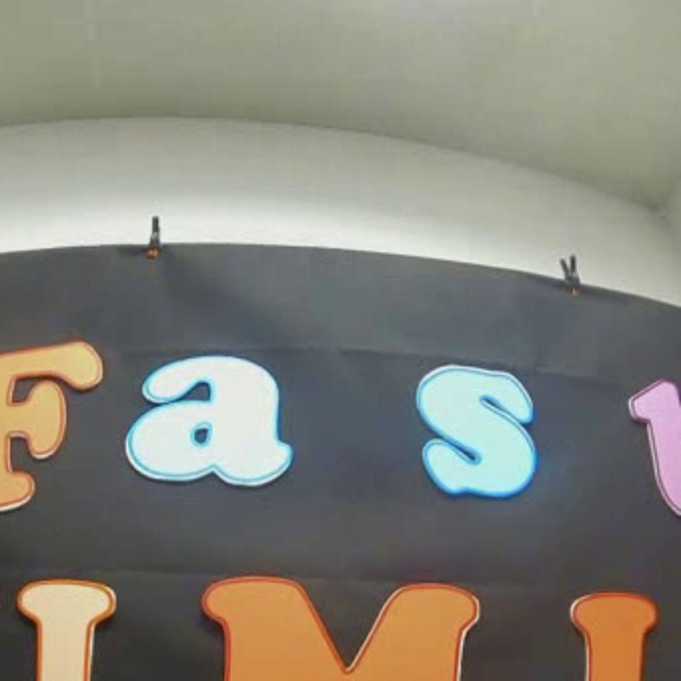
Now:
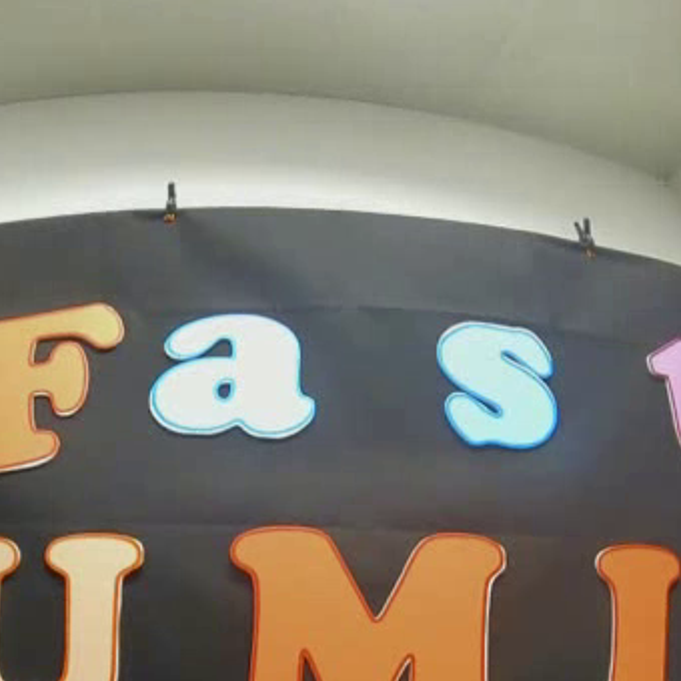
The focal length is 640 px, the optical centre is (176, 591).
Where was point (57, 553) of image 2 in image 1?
[29, 599]
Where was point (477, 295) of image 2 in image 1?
[459, 337]
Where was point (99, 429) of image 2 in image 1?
[74, 472]
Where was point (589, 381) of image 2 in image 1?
[570, 425]
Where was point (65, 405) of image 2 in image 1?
[41, 447]
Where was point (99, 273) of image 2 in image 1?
[79, 310]
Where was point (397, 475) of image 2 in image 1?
[372, 524]
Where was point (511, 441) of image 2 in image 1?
[488, 489]
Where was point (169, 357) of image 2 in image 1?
[146, 400]
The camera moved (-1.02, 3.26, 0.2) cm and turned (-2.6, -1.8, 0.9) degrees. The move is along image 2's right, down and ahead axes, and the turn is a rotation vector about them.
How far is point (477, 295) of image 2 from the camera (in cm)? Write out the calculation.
In image 1: (459, 337)
Lens distortion: too large to triangulate
Depth ≈ 91.4 cm
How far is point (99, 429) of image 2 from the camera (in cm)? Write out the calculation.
In image 1: (74, 472)
Lens distortion: too large to triangulate
Depth ≈ 93.4 cm
